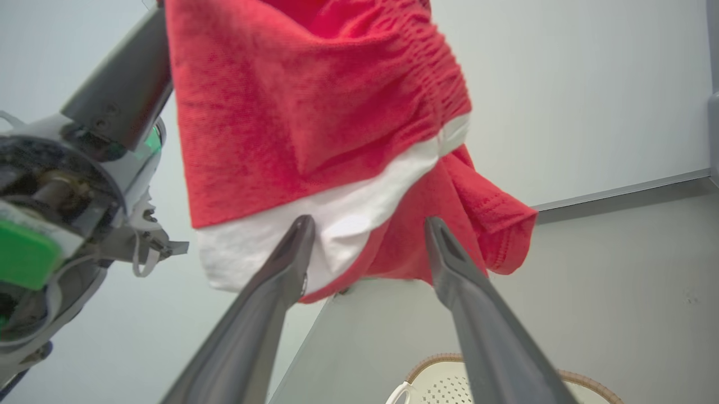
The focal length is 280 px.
Prompt: What is the distance between the surface at (191, 302) and the surface at (414, 88), measured point to point?
(A) 0.666 m
(B) 0.935 m
Response: A

Prompt: Depth check: which is nearer the camera, the surface at (477, 356) or the surface at (414, 88)?
(A) the surface at (414, 88)
(B) the surface at (477, 356)
Response: B

Prompt: Quick one: depth of the surface at (323, 46)?
(A) 0.020 m
(B) 0.041 m
(C) 0.085 m
Response: C

Prompt: Range to the surface at (191, 302)?
(A) 2.696 m
(B) 0.581 m
(C) 1.252 m
Response: B

Prompt: How far does the camera sit from the surface at (493, 206)?
(A) 0.287 m
(B) 0.134 m
(C) 0.611 m
Response: B

Prompt: The surface at (414, 170) is less than 0.07 m from camera, true?
(A) No
(B) Yes
Response: A

